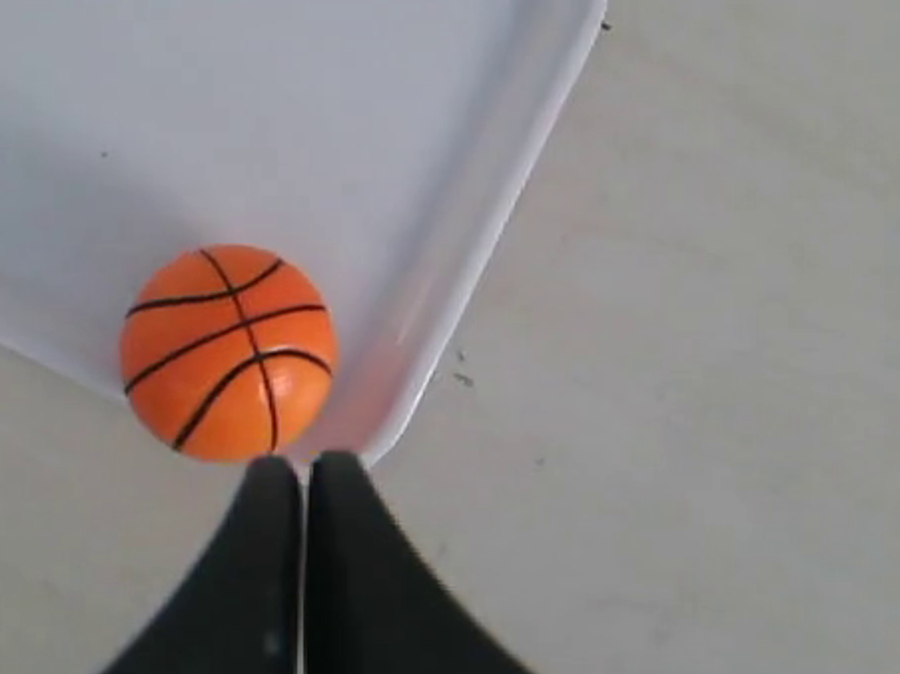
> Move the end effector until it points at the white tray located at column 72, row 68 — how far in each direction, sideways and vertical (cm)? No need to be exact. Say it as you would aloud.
Left seven centimetres, up two centimetres
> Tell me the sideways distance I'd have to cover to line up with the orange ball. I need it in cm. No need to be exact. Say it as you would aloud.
Left two centimetres
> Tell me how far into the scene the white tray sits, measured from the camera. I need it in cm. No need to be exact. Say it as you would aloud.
Thirty-two centimetres
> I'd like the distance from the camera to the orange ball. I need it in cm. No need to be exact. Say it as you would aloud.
Twenty-five centimetres
